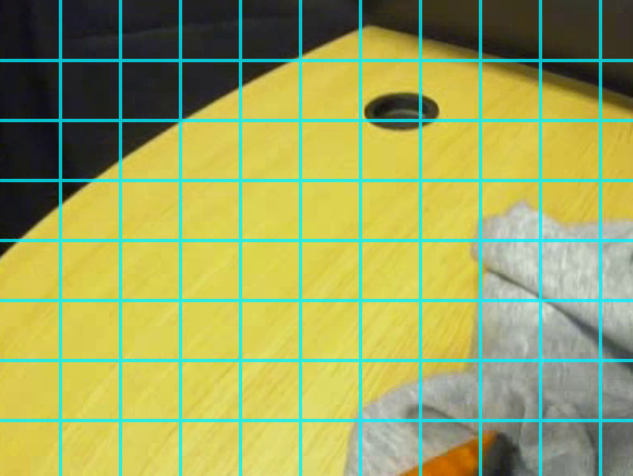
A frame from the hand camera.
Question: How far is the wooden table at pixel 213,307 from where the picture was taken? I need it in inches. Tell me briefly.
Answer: 9.6 inches from the camera.

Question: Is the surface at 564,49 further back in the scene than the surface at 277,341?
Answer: yes

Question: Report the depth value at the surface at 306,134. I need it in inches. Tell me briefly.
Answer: I'd say 13.6 inches.

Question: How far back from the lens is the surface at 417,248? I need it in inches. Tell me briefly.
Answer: I'd estimate 9.9 inches.

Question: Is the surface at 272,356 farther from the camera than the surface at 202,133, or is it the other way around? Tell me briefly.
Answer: The surface at 202,133 is more distant.

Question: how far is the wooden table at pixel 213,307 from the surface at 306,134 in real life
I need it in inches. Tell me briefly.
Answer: 6.1 inches or so.

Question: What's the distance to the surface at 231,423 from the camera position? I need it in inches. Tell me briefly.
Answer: Looks like 7.8 inches.

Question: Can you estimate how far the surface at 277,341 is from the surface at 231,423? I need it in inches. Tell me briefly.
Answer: That's roughly 1.8 inches.

